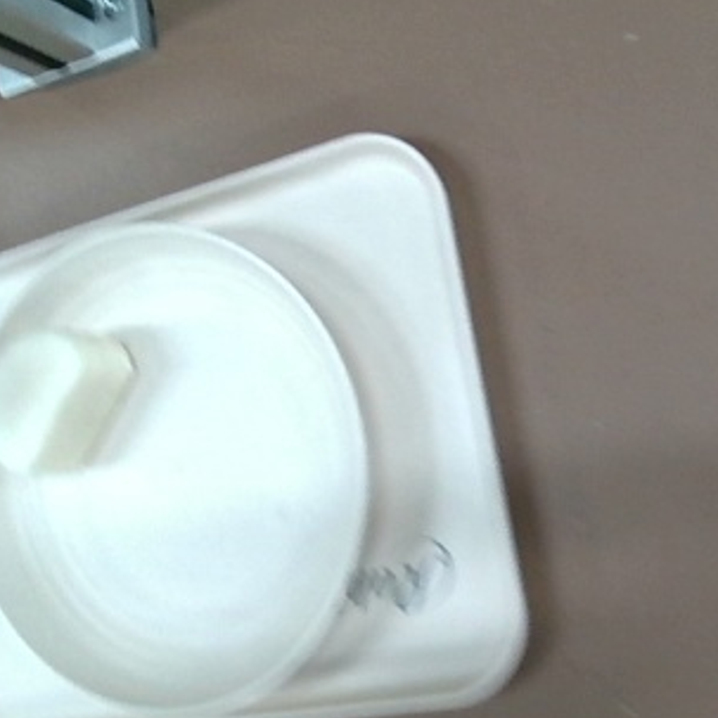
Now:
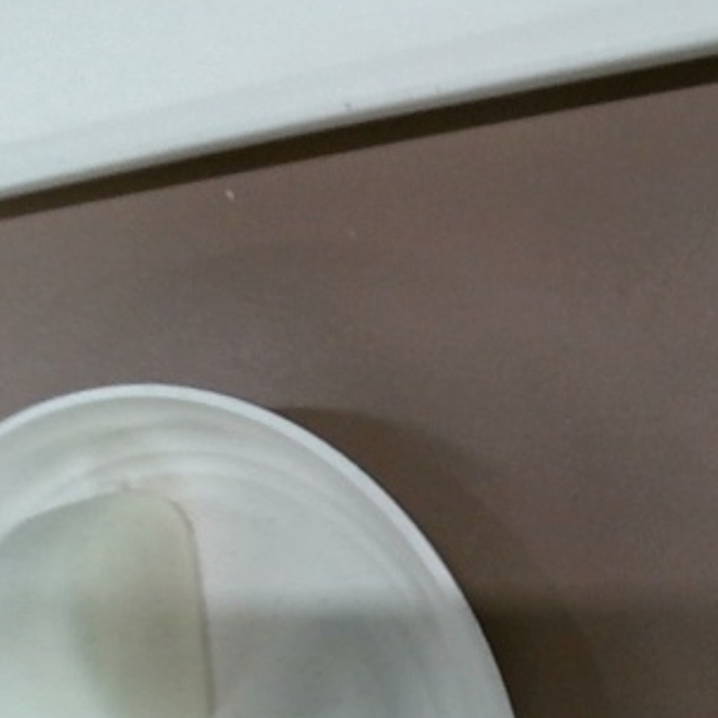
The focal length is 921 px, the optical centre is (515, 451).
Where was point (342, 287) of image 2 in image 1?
out of view
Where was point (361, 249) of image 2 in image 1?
out of view
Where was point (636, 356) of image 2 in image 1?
out of view
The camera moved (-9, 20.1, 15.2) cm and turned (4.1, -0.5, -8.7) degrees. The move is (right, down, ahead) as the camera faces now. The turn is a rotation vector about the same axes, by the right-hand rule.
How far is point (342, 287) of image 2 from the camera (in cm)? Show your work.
In image 1: out of view, so can't triangulate
Depth by eye ≈ 22.4 cm
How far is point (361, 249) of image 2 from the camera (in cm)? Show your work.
In image 1: out of view, so can't triangulate
Depth by eye ≈ 22.3 cm
